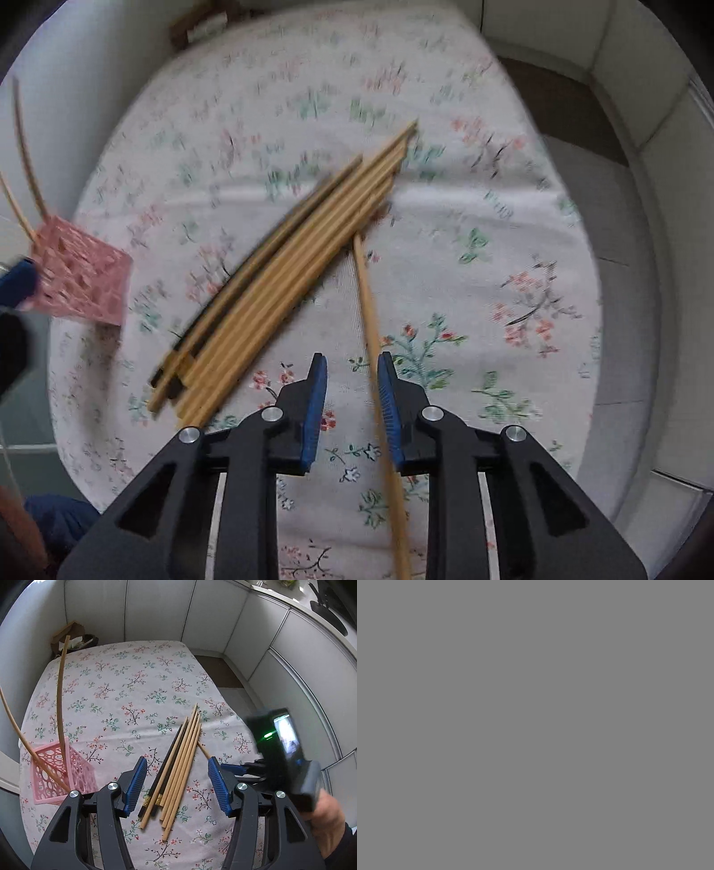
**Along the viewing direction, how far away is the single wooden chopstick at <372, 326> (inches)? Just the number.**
5

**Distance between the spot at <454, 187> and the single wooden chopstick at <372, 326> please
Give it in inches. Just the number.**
4

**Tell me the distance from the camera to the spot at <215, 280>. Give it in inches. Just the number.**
7

